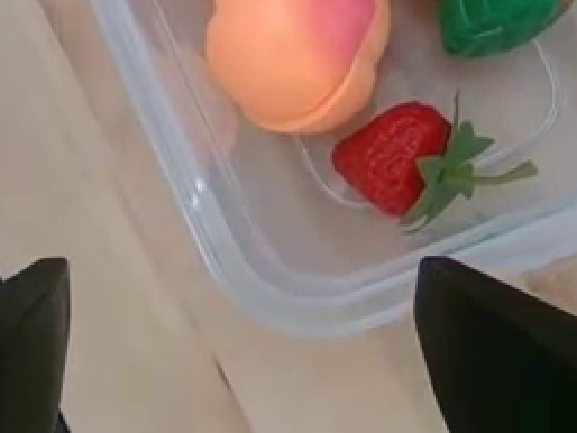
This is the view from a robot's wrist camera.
Query: Depth order question: does the point at (225, 30) come after the point at (299, 427) going away from the camera?
A: Yes
B: No
Result: B
Query: Camera distance of the point at (403, 99)?
A: 33.0 centimeters
B: 22.9 centimeters
Result: B
Query: Determine whether the point at (396, 191) or the point at (117, 117) is closer to the camera.
A: the point at (396, 191)
B: the point at (117, 117)
Result: A
Query: What's the camera's distance to the point at (333, 28)?
A: 30.9 centimeters
B: 49.9 centimeters
C: 11.8 centimeters
D: 19.1 centimeters
Result: D
Query: Could you estimate how far the point at (319, 209) is from the camera?
A: 23.2 centimeters
B: 46.9 centimeters
Result: A
Query: Straight-line distance, the point at (403, 99) to the point at (333, 28)?
A: 4.7 centimeters
B: 7.2 centimeters
C: 3.1 centimeters
D: 2.0 centimeters
Result: A
